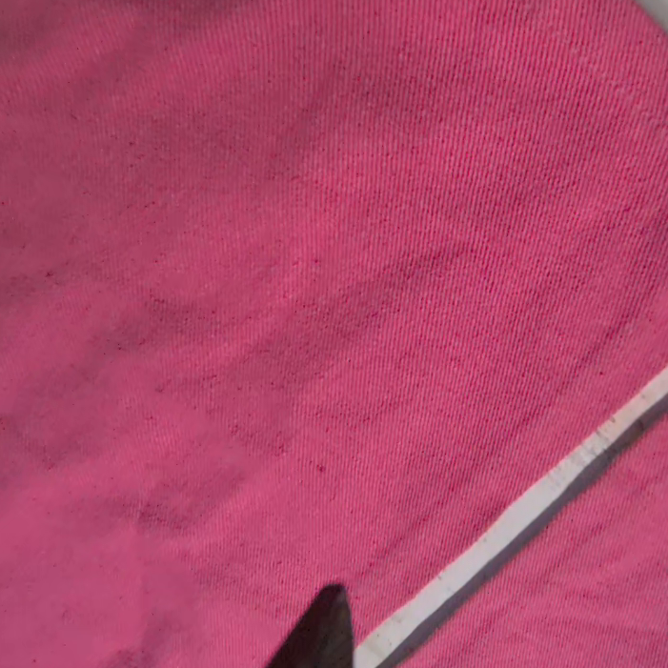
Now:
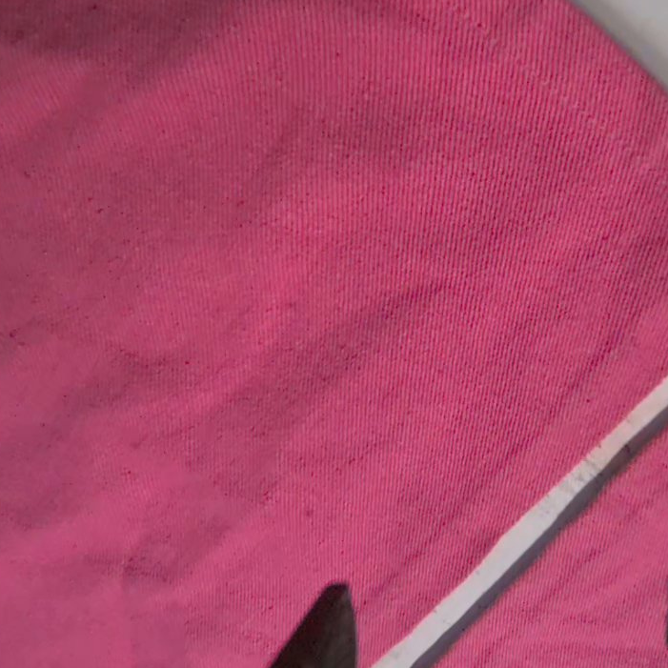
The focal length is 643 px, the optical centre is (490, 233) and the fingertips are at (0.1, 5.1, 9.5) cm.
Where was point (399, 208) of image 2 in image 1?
[427, 169]
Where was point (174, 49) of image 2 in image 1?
out of view
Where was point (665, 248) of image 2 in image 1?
out of view
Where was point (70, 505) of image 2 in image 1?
[93, 446]
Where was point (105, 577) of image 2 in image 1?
[121, 521]
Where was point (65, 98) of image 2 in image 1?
[114, 43]
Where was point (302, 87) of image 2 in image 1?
[340, 43]
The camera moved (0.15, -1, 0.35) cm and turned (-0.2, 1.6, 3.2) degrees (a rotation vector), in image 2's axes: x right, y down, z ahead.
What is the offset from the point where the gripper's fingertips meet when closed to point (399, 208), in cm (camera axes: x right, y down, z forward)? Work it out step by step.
Same point in image 1: (427, 169)
Lens distortion: small
Without the rotation = (427, 169) rotated by (0.2, -1.6, -3.2) degrees = (405, 171)
Disparity in y = 171 - 208 = -37 px
Pixels from centre = 171 - 233 = -62 px
Depth = (focal length × move down - pixels from centre × move ahead) / disparity = (643 × (-1) - (-62) × 0.35) / (-37) = (-643 - (-21.7)) / (-37) = -621.3 / (-37) = 16.8 cm
Right of the camera = (x - centre x) × depth / focal length = (399 - 490) × 16.8 / 643 = -2.4 cm
Down from the camera = (y - centre y) × depth / focal length = (208 - 233) × 16.8 / 643 = -0.7 cm
From the fingertips = (right, down, depth) - fingertips = (-2.4, -0.7, 16.8) - (0.1, 5.1, 9.5) = (-2.5, -5.8, 7.3) cm
Between the fingers? no
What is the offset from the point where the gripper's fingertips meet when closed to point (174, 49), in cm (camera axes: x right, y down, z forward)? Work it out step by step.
Same point in image 1: out of view, so can't triangulate
Depth by eye ≈ 16.2 cm
Right of the camera ≈ -8.0 cm
Down from the camera ≈ -4.3 cm
From the fingertips = (right, down, depth) - fingertips = (-8.0, -4.3, 16.2) - (0.1, 5.1, 9.5) = (-8.1, -9.4, 6.7) cm
Between the fingers? no
